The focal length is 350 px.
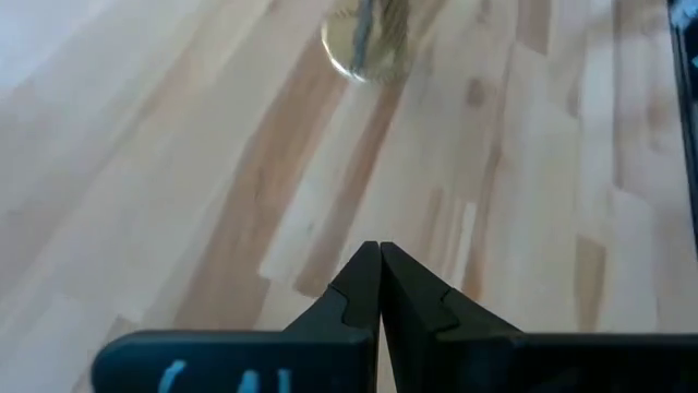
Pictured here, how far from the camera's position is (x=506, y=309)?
0.823ft

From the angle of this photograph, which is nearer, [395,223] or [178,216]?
[178,216]

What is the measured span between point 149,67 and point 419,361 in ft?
0.853

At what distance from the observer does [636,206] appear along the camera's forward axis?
1.082ft

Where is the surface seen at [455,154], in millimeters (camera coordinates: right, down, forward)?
(85, -37, 289)

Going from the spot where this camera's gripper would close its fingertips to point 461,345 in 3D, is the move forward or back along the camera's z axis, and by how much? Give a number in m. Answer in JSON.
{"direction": "back", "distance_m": 0.059}

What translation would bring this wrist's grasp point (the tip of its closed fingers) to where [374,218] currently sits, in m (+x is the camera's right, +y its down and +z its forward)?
(0.006, -0.005, 0.138)

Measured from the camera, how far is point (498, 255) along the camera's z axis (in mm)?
266

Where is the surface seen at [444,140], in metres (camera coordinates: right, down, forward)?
(0.076, -0.049, 0.292)

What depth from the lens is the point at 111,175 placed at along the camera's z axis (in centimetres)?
20.8

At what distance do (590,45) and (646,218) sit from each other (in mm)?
214

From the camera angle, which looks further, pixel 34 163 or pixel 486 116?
pixel 486 116

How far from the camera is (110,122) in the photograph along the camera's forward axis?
8.60 inches

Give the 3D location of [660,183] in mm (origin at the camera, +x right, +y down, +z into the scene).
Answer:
(312, -16, 353)

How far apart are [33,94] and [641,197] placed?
1.617 feet

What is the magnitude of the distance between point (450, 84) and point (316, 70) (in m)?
0.123

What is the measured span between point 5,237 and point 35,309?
4.2 centimetres

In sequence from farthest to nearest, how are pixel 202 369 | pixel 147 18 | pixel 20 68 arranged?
1. pixel 147 18
2. pixel 20 68
3. pixel 202 369

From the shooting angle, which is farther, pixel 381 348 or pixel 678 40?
pixel 678 40

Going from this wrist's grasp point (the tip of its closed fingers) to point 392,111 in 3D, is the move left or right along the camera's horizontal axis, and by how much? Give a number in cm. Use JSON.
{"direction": "right", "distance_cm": 2.3}

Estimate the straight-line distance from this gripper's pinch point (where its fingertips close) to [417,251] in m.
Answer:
0.143

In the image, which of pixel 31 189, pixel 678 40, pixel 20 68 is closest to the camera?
pixel 31 189

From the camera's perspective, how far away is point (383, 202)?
0.833ft

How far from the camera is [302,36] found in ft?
0.946

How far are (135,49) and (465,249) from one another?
27.2 centimetres

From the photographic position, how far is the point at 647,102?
1.311 feet

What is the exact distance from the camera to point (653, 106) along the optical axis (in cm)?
40.1
